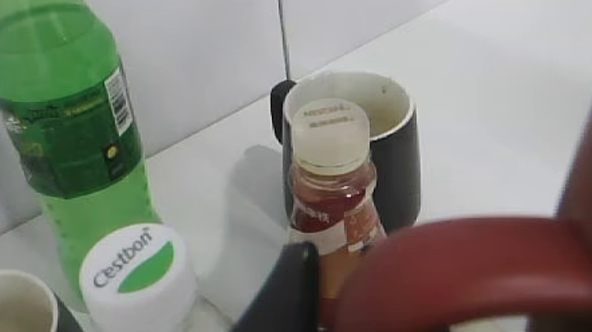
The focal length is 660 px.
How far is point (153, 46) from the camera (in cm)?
48.7
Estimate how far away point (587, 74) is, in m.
0.585
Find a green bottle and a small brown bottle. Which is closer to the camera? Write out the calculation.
Green bottle: at (52, 70), depth ≈ 30.5 cm
Small brown bottle: at (332, 173), depth ≈ 27.0 cm
Depths: 27.0 < 30.5
Closer to the camera: small brown bottle
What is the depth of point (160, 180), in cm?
49.5
